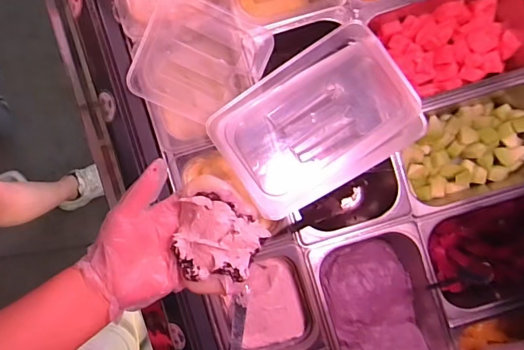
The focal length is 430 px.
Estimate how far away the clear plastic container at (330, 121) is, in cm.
59.7
